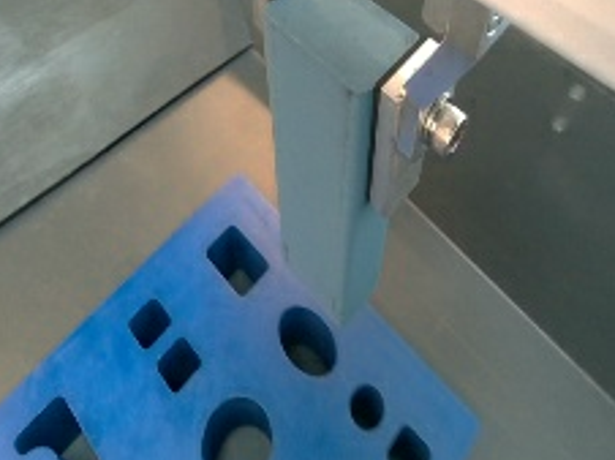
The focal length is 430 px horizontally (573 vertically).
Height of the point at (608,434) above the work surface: 0.0 centimeters
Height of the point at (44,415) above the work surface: 4.4 centimeters
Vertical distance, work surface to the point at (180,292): 4.8 centimeters
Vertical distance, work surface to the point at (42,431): 3.5 centimeters
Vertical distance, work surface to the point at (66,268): 0.0 centimeters
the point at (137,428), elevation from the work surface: 4.9 centimeters
